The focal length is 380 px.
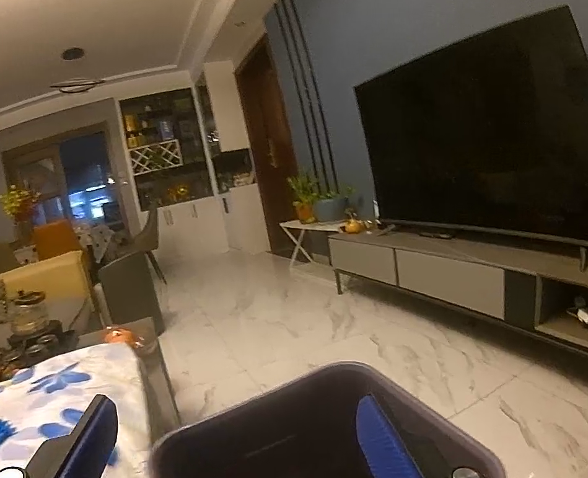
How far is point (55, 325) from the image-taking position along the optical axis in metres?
0.995

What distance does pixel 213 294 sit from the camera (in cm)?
304.4

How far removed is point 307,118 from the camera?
3.160 metres

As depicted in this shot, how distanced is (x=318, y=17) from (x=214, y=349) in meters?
2.444

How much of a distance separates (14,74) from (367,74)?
3.525 metres

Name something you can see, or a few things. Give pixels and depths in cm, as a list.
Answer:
- bin [175,457]: 30.1 cm

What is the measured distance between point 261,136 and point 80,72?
7.591ft

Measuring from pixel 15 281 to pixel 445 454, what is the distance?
231.9cm

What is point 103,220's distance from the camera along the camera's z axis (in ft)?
15.285

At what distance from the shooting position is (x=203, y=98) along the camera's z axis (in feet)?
15.878

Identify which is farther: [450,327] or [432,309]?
[432,309]

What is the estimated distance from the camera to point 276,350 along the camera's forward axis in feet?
5.902

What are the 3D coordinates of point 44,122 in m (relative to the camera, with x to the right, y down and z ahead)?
(-3.274, -1.756, 4.263)

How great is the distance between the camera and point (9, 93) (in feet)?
11.166

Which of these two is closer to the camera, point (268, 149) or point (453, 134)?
point (453, 134)

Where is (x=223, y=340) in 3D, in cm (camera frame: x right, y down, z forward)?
(-38.6, 55.7, 203.2)

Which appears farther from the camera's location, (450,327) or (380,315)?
(380,315)

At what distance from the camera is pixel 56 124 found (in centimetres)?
433.2
